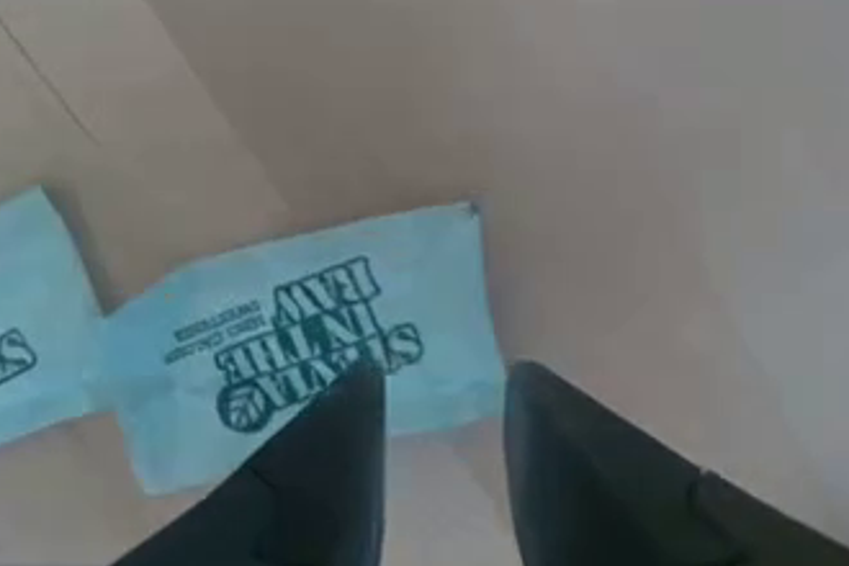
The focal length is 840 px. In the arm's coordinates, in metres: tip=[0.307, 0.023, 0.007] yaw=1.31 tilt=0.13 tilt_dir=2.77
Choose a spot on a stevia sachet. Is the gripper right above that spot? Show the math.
Stevia sachet: pixel (286, 343)
Where the gripper would land: (434, 351)
Gap right in the image ≈ -0.022 m
Gap up in the image ≈ 0.002 m
Image right, in the arm's axes = (cos(yaw), sin(yaw)) = (cos(1.31), sin(1.31)) = (0.258, 0.966)
Image up, in the arm's axes = (-sin(yaw), cos(yaw)) = (-0.966, 0.258)
Move = gap right × image right + gap up × image up = -0.022 × (0.258, 0.966) + 0.002 × (-0.966, 0.258) = (-0.008, -0.021) m
Target = tip + move = (0.307, 0.023) + (-0.008, -0.021) = (0.299, 0.002) m
Distance to move = √((-0.008)² + (-0.021)²) = 0.022 m
Lined up (within 0.02 m)? 0.022 ≥ 0.02, so no
